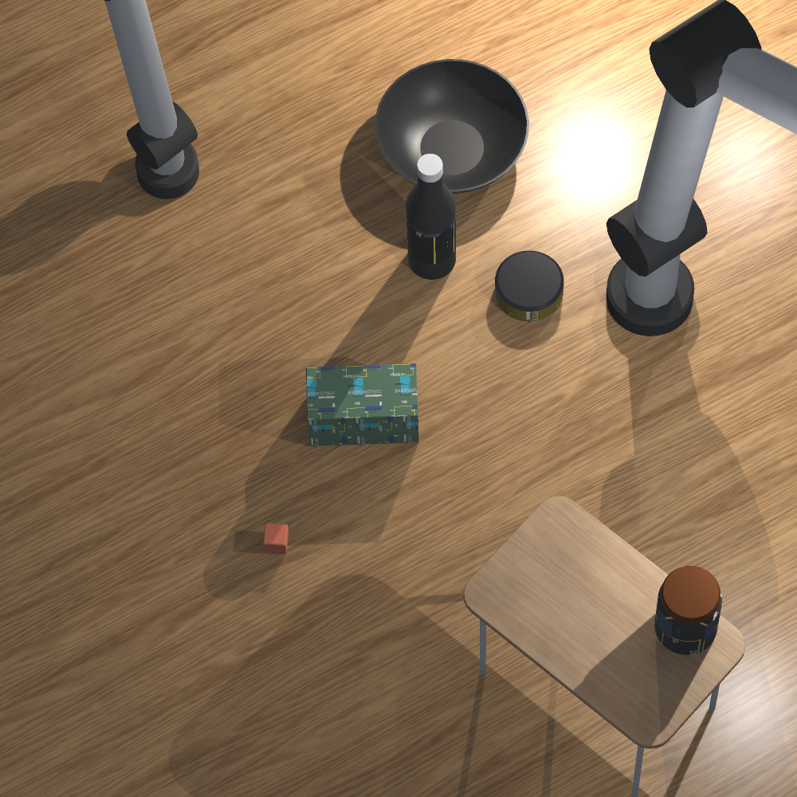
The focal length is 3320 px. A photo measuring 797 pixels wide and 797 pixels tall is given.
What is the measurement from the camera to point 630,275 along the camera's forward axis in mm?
4025

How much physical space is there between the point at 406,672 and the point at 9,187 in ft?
2.718

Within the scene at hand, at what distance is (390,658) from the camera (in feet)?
12.808

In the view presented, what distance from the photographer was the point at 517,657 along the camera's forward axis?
3902 mm

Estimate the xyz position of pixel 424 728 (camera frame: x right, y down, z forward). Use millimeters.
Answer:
(30, 383, 3864)

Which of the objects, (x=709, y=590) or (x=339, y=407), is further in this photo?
(x=339, y=407)

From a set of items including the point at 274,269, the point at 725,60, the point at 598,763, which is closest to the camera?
the point at 725,60

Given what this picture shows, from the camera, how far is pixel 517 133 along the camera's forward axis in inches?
164.50

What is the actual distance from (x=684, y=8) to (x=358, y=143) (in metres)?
0.465

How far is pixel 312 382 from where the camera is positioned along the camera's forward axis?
398.3 cm

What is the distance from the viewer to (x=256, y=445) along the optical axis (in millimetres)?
4030

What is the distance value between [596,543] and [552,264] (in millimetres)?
493

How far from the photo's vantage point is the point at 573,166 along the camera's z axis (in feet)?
13.767

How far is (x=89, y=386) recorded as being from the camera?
4070mm

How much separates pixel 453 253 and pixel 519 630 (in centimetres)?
60.9

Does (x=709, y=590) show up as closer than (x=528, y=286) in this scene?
Yes

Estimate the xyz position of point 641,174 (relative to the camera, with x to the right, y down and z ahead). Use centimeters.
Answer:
(30.6, -28.2, 418.9)
